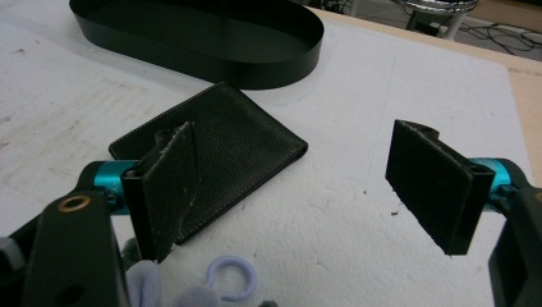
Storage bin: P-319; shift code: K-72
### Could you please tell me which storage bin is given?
Bin P-319

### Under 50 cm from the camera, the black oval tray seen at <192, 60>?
Yes.

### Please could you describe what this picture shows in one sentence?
Two dark gripper jaws are open above a white-covered table holding a black leather wallet, a black oval tray and a small pale ring.

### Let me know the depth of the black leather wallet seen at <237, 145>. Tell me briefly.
The depth of the black leather wallet seen at <237, 145> is 20.1 cm.

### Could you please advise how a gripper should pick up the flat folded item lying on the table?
Grip it gently by an edge or corner and lift it slowly so that it stays folded.

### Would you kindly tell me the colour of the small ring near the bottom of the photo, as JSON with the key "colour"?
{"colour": "pale lavender"}

